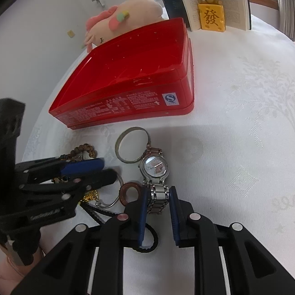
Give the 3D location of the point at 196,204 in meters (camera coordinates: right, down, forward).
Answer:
(0.045, 0.054, 0.117)

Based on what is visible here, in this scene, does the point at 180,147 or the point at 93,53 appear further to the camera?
the point at 93,53

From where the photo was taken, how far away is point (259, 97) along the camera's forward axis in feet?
0.427

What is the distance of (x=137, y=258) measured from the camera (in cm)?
11.3

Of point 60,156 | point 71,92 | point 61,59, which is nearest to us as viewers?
point 60,156

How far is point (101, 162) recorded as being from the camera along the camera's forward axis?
0.180 m

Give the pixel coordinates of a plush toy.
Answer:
[122,20]

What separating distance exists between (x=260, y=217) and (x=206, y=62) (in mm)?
238

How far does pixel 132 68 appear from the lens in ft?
0.879

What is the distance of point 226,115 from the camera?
14.1 cm

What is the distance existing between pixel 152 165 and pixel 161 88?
80 mm

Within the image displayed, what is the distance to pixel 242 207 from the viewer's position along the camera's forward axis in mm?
96

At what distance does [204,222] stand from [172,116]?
0.131 metres

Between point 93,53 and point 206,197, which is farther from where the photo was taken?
point 93,53

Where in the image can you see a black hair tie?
[147, 244]

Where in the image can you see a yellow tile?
(211,16)

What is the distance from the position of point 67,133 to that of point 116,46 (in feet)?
0.810

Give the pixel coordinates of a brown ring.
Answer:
[129,193]

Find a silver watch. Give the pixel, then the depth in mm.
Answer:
(155,167), 138 mm

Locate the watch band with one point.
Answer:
[156, 200]

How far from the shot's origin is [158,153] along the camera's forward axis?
0.496 ft

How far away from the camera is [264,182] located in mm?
95

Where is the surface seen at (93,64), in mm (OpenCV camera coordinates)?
(-150, -223, 306)
